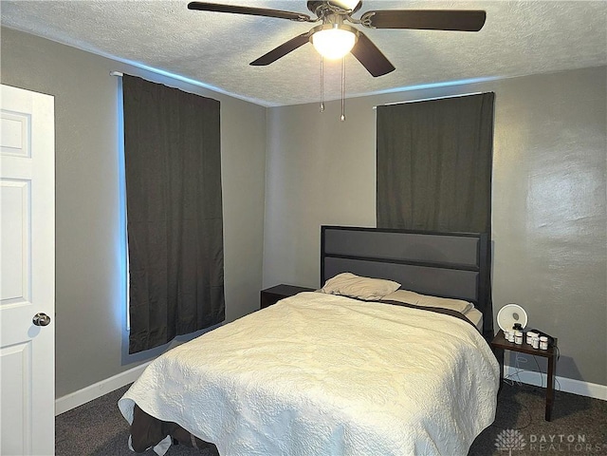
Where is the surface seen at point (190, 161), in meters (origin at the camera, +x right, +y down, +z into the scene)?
(-1.00, -0.58, 3.72)

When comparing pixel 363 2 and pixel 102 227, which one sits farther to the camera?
pixel 102 227

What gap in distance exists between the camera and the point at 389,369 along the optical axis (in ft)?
6.86

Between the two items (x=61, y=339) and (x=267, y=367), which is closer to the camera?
(x=267, y=367)

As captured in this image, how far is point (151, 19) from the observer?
2416 millimetres

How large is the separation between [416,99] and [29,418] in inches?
143

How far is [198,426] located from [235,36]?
2248 mm

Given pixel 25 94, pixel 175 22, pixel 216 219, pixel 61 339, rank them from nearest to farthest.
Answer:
pixel 25 94 < pixel 175 22 < pixel 61 339 < pixel 216 219

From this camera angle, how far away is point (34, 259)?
2.06m

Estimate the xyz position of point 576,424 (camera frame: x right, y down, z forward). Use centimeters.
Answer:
(184, 132, 284)

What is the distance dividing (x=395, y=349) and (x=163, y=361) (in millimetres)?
1291

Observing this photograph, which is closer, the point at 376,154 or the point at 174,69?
the point at 174,69

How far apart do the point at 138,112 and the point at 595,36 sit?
315cm

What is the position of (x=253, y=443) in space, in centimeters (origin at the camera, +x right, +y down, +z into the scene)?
(-23, 99, 194)

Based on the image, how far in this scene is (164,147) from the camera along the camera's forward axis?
3.47 metres

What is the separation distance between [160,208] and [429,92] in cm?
255

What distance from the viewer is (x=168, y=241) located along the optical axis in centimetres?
353

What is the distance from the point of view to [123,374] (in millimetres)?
3377

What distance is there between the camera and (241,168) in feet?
14.4

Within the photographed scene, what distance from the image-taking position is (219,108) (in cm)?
402

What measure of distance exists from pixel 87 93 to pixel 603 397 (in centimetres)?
442

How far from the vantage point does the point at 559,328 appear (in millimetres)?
3324

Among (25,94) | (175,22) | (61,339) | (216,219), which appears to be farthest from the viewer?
(216,219)
